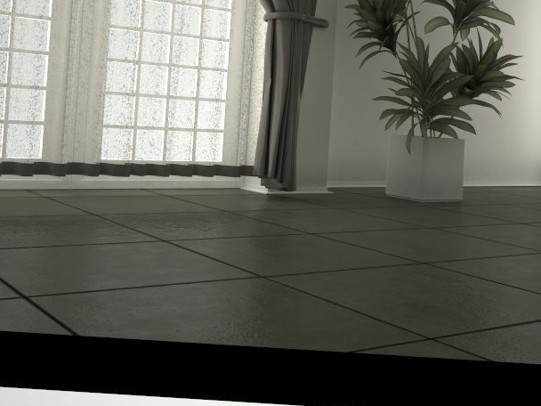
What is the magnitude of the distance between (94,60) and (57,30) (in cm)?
21

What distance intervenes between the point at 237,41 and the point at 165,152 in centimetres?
70

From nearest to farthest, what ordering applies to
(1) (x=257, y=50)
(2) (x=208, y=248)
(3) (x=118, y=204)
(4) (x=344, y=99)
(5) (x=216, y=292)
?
(5) (x=216, y=292), (2) (x=208, y=248), (3) (x=118, y=204), (1) (x=257, y=50), (4) (x=344, y=99)

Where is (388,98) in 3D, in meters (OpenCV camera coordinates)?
(0.65, -0.57, 4.29)

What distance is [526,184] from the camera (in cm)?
595

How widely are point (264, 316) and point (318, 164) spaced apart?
2805 millimetres

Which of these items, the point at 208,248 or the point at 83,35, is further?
the point at 83,35

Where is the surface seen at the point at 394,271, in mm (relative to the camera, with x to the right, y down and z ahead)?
(357, 194, 2286)

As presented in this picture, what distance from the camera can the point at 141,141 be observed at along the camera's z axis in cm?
378

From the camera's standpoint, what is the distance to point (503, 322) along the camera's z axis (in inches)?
69.2

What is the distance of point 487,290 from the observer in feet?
6.84

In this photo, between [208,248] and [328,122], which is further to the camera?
[328,122]

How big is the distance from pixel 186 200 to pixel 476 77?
181cm

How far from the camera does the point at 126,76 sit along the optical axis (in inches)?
144

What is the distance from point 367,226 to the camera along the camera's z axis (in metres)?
3.19

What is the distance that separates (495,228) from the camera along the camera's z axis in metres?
3.36

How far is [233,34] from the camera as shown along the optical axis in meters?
4.02

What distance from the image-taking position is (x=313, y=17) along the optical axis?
13.3ft

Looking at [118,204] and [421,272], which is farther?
[118,204]

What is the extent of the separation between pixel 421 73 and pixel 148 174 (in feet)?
5.15

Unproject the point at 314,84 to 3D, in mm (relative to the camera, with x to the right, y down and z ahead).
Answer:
(247, -666, 4381)

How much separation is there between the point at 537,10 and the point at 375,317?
15.7ft

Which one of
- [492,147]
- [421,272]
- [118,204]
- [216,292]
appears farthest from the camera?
[492,147]
